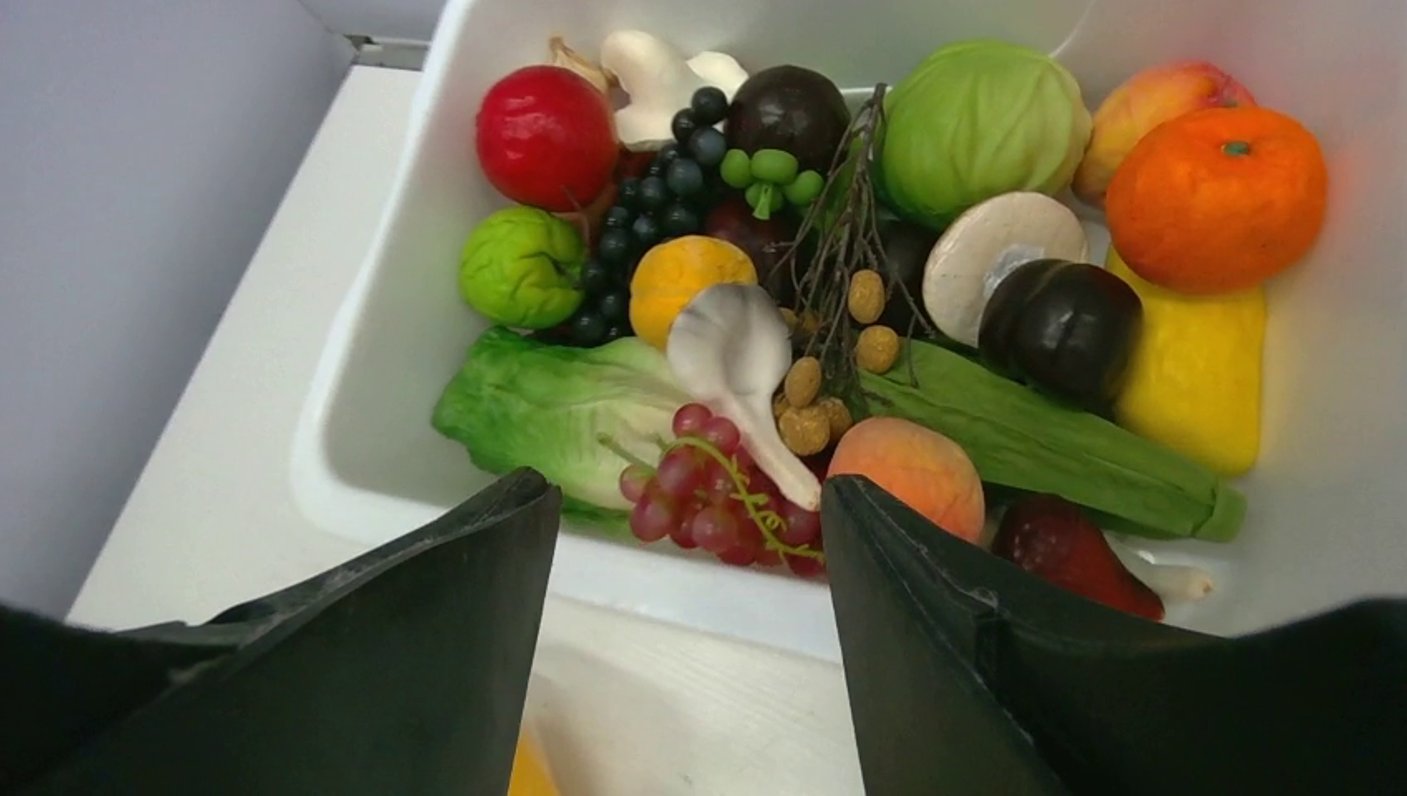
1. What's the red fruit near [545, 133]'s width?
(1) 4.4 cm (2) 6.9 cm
(2) 6.9 cm
